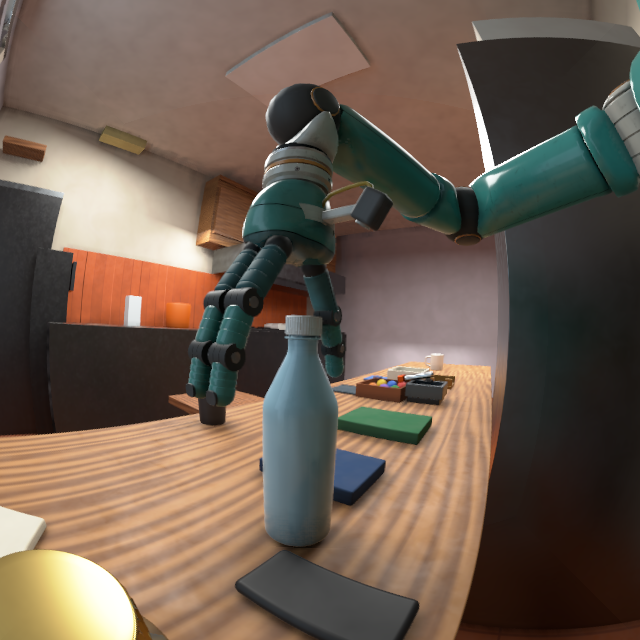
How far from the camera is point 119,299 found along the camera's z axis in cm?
230.3

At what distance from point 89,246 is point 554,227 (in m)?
3.115

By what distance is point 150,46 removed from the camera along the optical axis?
1.083m

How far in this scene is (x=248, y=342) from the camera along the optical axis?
2995mm

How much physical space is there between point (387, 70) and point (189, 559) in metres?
2.437

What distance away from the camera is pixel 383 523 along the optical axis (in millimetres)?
256

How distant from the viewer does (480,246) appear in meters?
4.030

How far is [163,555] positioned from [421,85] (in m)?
2.568

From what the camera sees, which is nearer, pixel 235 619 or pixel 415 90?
pixel 235 619

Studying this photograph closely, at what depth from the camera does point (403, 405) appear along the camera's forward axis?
790mm

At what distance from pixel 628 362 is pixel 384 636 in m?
0.726

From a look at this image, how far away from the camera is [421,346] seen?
451.8 cm

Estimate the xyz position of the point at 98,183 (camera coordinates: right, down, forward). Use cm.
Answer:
(-212.9, -131.2, 200.1)

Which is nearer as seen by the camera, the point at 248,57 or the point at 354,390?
the point at 354,390

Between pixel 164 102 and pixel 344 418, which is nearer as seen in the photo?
pixel 344 418

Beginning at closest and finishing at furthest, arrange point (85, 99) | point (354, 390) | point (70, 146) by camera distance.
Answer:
point (354, 390)
point (85, 99)
point (70, 146)

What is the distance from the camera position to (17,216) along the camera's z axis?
123.7 centimetres

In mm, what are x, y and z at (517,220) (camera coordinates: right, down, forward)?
(263, -132, 308)

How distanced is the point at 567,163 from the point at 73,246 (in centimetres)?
304.6

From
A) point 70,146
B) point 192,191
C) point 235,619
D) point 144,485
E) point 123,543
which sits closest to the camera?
point 235,619

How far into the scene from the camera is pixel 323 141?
0.683ft

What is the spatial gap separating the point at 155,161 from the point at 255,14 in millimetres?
2055

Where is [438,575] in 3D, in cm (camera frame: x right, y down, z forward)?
(10.2, 21.9, 16.6)
